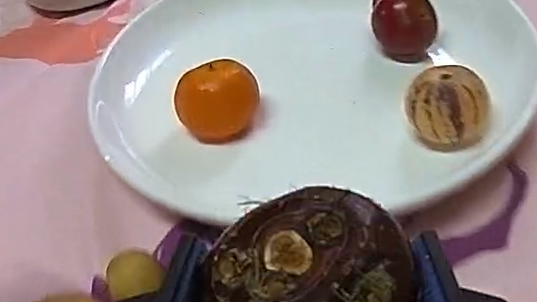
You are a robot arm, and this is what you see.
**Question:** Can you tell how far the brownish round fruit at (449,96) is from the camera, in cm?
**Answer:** 26.9 centimeters.

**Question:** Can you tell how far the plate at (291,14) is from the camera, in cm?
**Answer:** 40.3 centimeters.

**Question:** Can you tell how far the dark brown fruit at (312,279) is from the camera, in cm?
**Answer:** 10.0 centimeters.

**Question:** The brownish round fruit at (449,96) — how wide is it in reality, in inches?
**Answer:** 1.6 inches.

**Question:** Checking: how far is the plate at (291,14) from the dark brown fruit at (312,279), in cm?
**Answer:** 31.7 centimeters.

